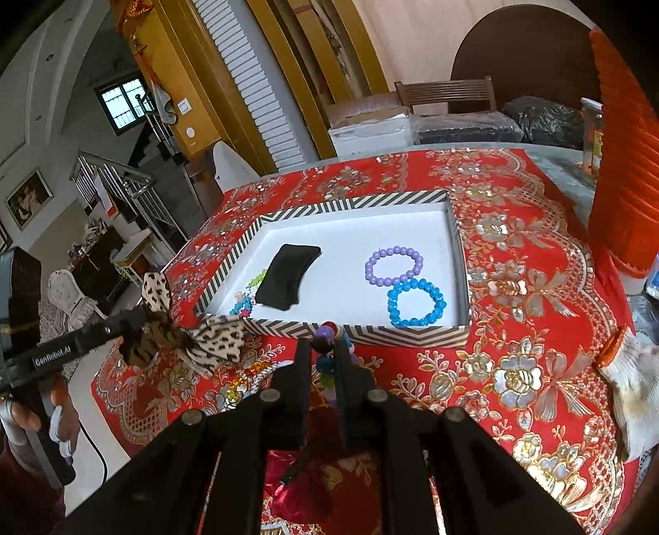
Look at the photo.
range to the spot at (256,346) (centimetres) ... 28.4
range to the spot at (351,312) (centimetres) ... 26.8
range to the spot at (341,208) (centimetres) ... 38.8
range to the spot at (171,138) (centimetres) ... 285.1
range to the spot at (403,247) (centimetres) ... 29.7
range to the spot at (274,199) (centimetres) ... 59.4
